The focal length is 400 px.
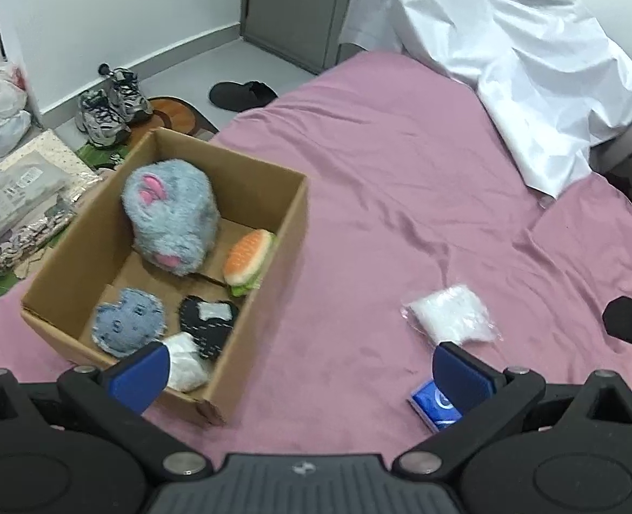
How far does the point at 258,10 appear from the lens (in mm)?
1366

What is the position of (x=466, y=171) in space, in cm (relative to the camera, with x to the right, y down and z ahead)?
(19.4, -10.9, 48.3)

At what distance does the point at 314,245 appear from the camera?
1.283 ft

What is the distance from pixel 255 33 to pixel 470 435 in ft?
5.583

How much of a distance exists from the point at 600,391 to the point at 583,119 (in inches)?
28.29

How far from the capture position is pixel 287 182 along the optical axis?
0.325 m

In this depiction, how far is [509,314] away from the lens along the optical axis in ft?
1.195

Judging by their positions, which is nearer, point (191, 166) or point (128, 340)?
point (128, 340)

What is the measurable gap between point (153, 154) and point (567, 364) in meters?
0.440

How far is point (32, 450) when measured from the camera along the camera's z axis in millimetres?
52

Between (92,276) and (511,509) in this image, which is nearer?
(511,509)

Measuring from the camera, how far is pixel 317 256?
384 millimetres

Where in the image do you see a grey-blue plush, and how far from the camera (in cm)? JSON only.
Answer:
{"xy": [171, 218], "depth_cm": 30.4}

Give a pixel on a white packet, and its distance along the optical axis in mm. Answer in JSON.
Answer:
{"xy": [187, 362], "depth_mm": 277}

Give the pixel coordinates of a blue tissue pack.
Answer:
(437, 405)

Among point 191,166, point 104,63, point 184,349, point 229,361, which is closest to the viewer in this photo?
point 229,361

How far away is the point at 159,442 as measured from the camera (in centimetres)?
6.4

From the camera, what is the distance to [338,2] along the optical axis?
3.771 ft

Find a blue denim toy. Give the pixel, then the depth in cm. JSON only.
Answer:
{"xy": [129, 324], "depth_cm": 29.5}

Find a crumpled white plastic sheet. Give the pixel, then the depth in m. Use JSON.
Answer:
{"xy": [497, 45], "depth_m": 0.621}

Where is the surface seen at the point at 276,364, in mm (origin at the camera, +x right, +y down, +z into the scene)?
(-32, 88, 323)

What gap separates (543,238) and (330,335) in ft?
0.945

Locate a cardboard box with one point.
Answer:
(253,267)
